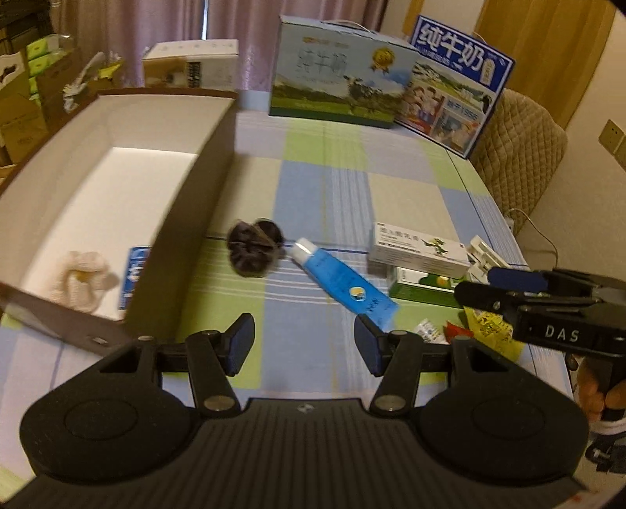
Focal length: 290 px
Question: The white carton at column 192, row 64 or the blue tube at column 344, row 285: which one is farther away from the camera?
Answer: the white carton

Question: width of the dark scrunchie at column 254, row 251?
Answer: 0.060 metres

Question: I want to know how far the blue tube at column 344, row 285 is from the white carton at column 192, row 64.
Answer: 0.437 metres

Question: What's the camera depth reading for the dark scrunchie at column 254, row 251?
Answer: 0.298 metres

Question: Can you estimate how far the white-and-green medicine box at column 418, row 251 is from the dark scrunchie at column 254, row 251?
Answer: 0.174 metres

